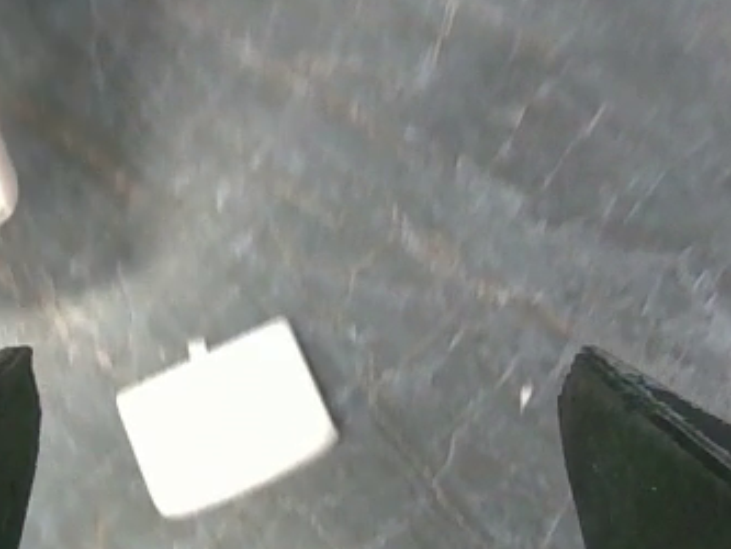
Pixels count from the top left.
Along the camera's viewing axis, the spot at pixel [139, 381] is 244 millimetres out.
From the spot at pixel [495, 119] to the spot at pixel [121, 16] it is 105 millimetres.
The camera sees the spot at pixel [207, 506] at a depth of 235 millimetres.
